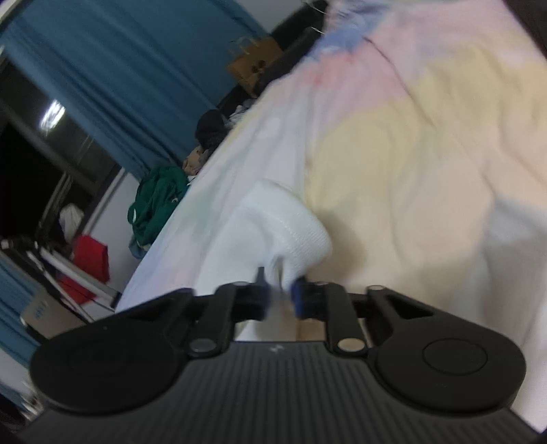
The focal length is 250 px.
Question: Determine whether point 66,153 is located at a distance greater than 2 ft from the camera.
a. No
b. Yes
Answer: b

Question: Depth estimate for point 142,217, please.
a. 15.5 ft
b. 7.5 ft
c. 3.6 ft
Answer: c

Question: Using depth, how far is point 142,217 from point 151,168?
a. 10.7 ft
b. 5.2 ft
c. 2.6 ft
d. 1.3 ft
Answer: d

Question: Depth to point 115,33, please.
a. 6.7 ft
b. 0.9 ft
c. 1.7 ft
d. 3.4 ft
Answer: d

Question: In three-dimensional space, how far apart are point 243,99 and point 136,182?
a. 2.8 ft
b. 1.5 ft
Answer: a

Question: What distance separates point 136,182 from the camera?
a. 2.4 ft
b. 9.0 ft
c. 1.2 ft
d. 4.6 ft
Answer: d

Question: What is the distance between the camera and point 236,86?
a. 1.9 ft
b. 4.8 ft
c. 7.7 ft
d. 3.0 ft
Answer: b

